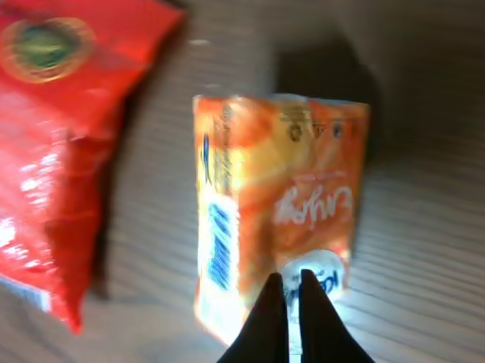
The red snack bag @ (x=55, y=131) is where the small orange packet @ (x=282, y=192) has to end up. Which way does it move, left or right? left
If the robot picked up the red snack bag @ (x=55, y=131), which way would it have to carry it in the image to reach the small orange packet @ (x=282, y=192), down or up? down
